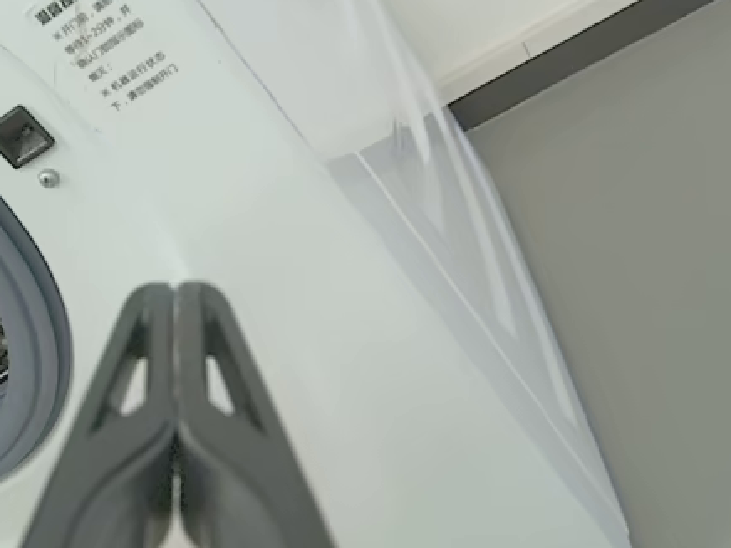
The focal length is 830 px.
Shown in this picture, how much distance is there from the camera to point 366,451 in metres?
0.443

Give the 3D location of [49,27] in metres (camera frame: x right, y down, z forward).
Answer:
(-0.109, -0.087, 0.272)

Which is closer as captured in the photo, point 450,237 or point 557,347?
point 450,237

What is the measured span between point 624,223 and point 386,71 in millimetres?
307

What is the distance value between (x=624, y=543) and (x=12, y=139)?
0.440 metres

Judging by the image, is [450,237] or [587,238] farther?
[587,238]

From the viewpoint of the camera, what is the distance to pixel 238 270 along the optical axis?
0.353m

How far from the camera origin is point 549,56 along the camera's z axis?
985 millimetres

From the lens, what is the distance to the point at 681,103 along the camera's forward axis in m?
0.886

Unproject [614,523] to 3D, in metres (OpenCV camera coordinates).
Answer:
(0.148, 0.153, 0.559)

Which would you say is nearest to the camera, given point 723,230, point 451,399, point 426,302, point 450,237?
point 426,302

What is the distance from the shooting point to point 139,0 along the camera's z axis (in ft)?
0.889

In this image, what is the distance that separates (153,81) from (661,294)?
559 millimetres

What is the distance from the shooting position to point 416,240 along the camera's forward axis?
417mm

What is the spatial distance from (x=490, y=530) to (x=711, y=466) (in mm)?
208

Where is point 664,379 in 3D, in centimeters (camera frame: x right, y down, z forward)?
(21.8, 7.9, 69.3)

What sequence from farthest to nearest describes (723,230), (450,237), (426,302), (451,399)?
(723,230) > (450,237) > (451,399) > (426,302)

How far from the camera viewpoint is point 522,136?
98.0 cm

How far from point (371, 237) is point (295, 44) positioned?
98 mm

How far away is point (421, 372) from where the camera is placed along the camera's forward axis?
16.03 inches

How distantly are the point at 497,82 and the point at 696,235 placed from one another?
321mm

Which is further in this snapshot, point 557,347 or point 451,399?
point 557,347

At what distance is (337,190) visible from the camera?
0.335 metres
